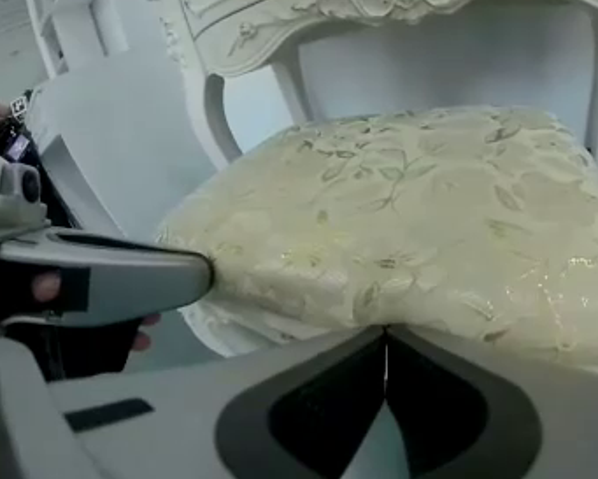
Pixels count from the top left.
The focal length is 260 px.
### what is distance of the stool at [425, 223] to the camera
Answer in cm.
Approx. 11.6 centimetres.

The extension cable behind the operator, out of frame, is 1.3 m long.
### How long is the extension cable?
The extension cable is 1.3 m long, per the note given.

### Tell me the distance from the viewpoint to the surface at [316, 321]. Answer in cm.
Approx. 13.1 centimetres.

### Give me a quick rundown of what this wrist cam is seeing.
A cream padded seat with a leafy floral pattern sits in front of ornate white carved furniture. Gripper jaws with dark pads are at the bottom of the frame. On the left there's another grey gripper-like device with a hand partly visible by it.

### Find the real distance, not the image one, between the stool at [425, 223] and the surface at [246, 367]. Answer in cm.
Approx. 9.4 centimetres.

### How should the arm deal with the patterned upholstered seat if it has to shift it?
Push or grip it gently by its frame rather than pinching the fabric, so the upholstery doesn't snag or tear.

